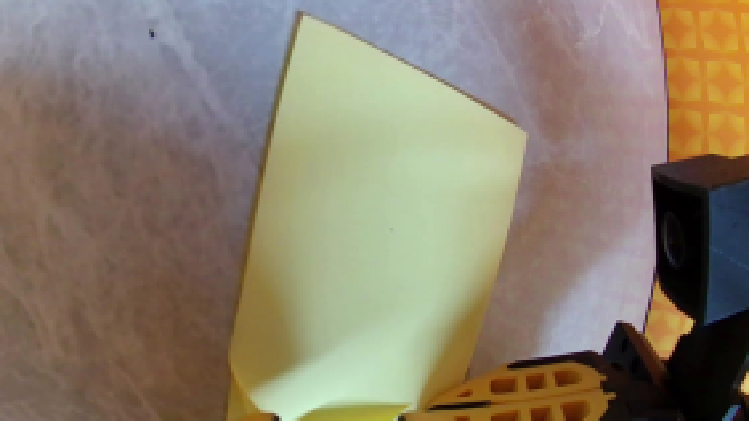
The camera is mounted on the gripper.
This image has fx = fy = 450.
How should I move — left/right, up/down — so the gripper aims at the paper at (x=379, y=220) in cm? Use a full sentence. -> The planar move that aligns the end effector with the paper at (x=379, y=220) is 2.1 centimeters to the right and 2.7 centimeters up.
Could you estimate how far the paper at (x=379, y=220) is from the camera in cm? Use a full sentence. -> From the look of it, the paper at (x=379, y=220) is 11.4 centimeters from the camera.
